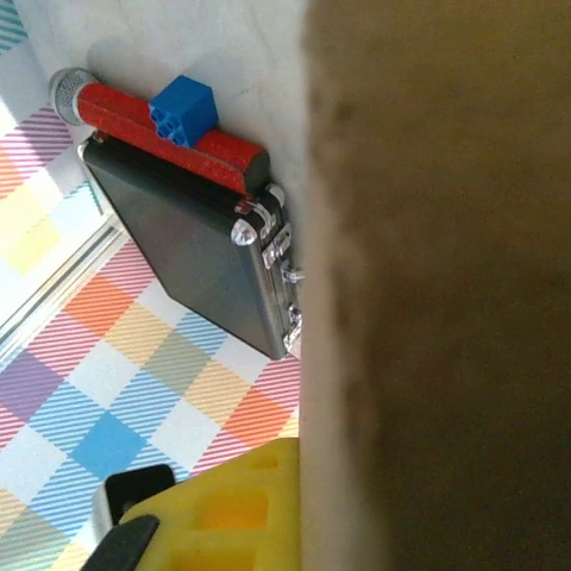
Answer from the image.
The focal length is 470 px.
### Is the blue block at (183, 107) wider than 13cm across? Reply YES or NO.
NO.

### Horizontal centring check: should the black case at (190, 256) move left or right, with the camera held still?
Right.

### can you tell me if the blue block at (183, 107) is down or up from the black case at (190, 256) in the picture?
Up.

